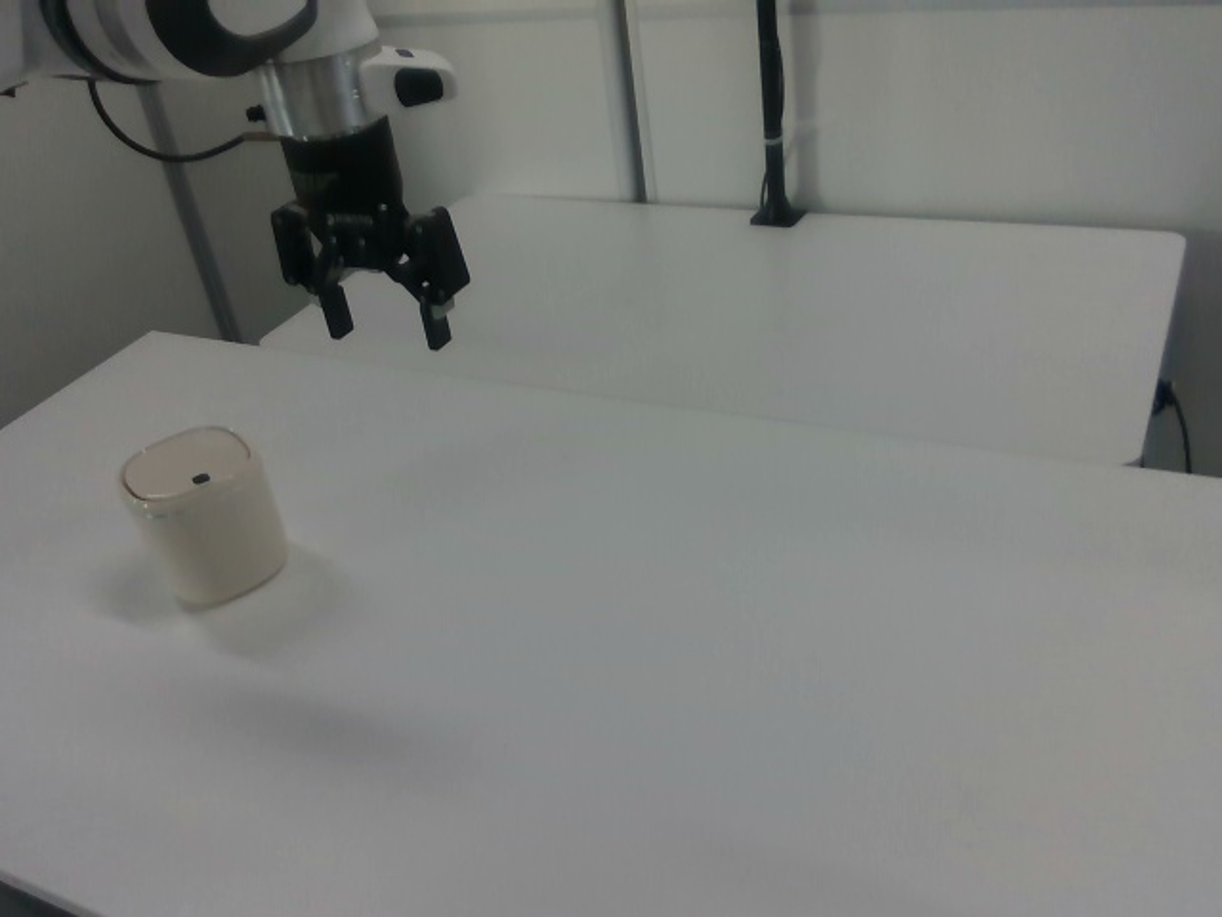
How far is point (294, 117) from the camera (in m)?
0.749
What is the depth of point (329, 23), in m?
0.727
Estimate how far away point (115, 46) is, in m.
0.664
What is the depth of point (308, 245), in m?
0.872
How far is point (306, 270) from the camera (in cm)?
88.0
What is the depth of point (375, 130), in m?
0.789
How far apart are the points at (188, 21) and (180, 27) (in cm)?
0.5
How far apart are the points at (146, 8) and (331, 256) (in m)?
0.235
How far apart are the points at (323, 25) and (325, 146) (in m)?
0.080
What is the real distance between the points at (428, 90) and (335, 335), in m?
0.211
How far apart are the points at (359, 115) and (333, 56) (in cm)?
4.0
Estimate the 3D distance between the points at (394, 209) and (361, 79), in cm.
9.2
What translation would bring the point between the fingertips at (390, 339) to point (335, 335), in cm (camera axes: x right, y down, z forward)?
-4.4, -0.4, 0.8
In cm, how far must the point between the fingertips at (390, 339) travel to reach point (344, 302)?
4.9
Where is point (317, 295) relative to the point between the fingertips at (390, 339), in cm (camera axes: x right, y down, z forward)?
-5.3, -3.2, -0.9
